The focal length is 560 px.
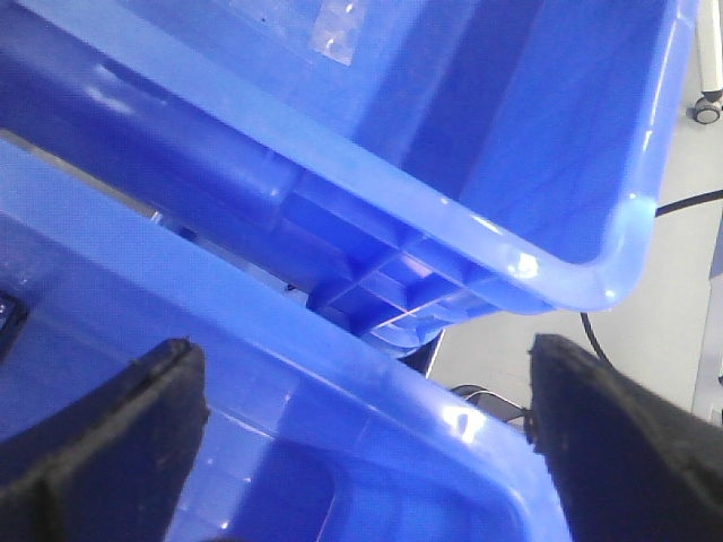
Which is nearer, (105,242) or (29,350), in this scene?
(105,242)

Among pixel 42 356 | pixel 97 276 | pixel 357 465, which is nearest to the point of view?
pixel 97 276

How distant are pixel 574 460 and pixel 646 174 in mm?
125

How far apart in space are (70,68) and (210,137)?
0.040 meters

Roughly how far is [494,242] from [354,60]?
0.753 feet

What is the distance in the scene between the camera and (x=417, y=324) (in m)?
0.261

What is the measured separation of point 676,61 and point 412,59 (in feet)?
0.607

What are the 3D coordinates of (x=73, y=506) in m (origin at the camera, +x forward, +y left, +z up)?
(0.068, 0.035, -0.031)

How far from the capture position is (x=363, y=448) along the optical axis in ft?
0.613

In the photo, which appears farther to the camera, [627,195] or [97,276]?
[627,195]

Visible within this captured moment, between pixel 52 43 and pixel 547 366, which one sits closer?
pixel 547 366

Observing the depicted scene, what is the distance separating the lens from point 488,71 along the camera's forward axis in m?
0.380

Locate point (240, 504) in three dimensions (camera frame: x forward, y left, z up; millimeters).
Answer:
(256, 56, -117)

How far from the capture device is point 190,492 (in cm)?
25.1

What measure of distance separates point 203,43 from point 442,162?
160 mm

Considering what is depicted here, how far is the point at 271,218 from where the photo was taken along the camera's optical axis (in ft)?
0.557

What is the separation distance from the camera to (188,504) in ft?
0.818

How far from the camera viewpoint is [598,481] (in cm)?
9.1

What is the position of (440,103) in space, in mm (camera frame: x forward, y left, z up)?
(362, -50, 94)

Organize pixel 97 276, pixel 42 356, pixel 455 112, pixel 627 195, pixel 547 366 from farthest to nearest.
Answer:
pixel 455 112, pixel 42 356, pixel 627 195, pixel 97 276, pixel 547 366

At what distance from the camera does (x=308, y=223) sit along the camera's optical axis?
20.6 cm

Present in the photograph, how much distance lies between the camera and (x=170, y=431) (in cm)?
9.6

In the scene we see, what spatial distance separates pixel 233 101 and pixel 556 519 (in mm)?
137
